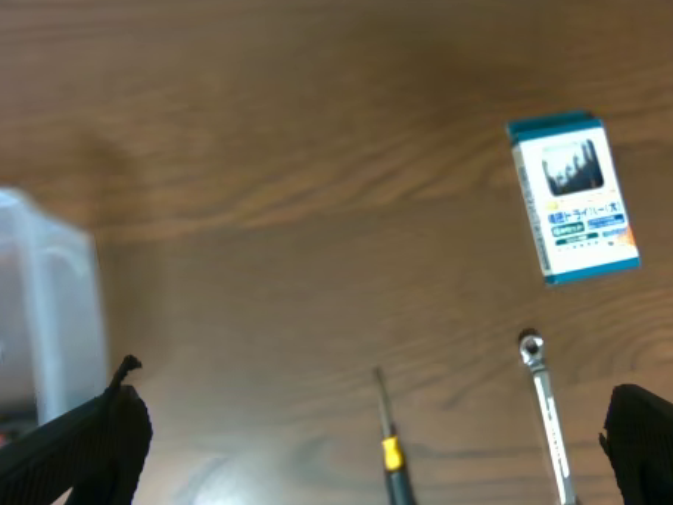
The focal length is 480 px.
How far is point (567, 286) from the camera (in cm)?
41.1
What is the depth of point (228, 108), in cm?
41.8
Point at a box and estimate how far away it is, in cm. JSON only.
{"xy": [578, 217], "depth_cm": 39.7}
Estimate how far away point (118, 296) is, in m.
0.392
